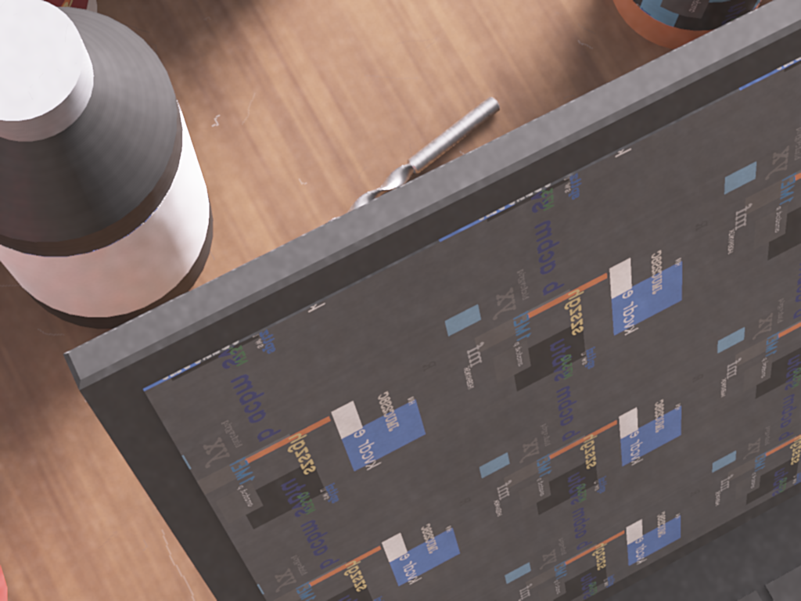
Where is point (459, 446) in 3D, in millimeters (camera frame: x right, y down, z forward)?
(12, 31, 326)

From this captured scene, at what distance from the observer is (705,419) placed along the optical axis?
37.4 cm

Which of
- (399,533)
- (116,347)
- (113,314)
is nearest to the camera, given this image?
(116,347)

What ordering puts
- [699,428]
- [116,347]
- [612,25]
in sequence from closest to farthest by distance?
[116,347] < [699,428] < [612,25]

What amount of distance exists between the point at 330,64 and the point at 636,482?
0.177m

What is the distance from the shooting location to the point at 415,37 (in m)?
0.490

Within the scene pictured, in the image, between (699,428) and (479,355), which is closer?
(479,355)

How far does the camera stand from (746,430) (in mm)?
390

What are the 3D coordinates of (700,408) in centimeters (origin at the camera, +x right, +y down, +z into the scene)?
(7.1, 2.5, 36.8)

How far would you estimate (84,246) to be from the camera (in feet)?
1.267

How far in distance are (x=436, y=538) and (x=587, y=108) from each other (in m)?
0.125

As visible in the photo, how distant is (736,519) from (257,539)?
0.172 meters

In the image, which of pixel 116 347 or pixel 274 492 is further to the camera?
pixel 274 492

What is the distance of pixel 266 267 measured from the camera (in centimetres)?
25.9

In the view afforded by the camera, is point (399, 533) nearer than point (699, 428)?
Yes

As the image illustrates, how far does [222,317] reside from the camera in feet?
0.841

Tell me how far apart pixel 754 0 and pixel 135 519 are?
23.9 cm

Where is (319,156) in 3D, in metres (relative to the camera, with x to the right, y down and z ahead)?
(-0.025, -0.045, 0.480)

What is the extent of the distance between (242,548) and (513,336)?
7.0cm

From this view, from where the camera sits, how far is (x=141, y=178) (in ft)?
1.245

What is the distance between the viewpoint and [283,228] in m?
0.474

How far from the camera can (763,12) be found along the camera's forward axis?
0.896 ft

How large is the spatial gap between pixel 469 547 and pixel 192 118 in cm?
18.2
